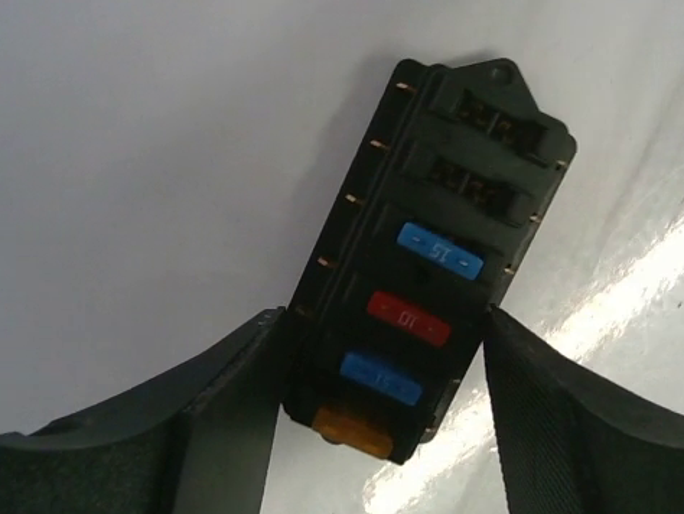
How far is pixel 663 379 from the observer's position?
0.159 meters

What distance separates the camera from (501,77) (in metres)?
0.134

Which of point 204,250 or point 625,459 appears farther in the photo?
point 204,250

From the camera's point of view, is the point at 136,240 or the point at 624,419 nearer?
the point at 624,419

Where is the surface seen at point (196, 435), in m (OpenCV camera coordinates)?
(-0.021, 0.026, 0.084)

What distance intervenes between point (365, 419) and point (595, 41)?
0.377 feet

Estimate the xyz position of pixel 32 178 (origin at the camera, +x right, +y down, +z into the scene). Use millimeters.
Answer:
(-84, -21, 159)

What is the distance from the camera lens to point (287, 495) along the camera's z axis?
0.172 meters

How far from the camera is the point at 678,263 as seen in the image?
0.502 ft

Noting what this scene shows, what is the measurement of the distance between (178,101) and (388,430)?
101 mm

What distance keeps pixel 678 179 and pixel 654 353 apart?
0.050m

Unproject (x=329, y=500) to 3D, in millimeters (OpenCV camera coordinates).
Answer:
(-4, 73, 172)

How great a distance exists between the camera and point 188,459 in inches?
3.16

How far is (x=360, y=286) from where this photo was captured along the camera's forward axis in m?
0.137

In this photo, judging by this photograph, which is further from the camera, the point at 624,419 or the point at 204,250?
the point at 204,250

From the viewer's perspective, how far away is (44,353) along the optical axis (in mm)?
168

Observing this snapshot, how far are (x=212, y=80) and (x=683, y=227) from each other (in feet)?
0.445

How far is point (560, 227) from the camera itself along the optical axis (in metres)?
0.153

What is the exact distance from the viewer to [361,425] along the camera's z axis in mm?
135

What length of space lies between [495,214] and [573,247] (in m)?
0.035

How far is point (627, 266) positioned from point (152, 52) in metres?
0.142
